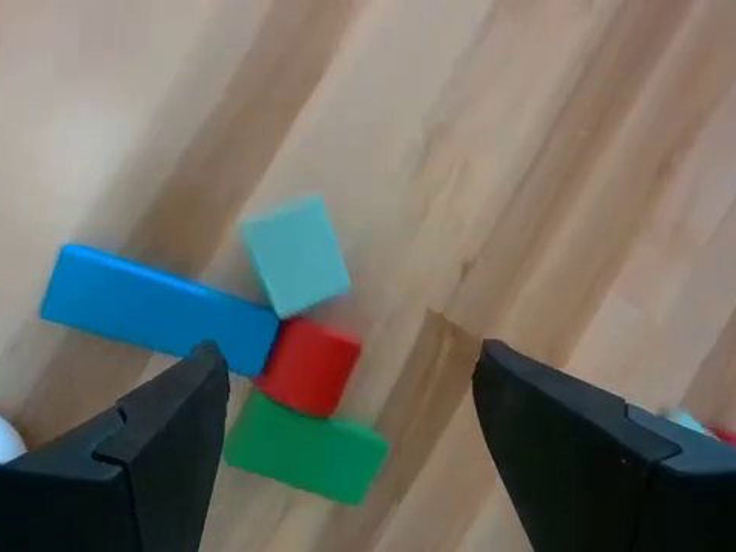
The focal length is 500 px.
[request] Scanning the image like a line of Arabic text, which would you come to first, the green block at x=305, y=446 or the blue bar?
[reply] the green block
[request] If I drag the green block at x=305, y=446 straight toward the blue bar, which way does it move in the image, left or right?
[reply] left
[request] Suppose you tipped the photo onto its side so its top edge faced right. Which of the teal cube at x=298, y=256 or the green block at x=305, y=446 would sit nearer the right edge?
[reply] the teal cube
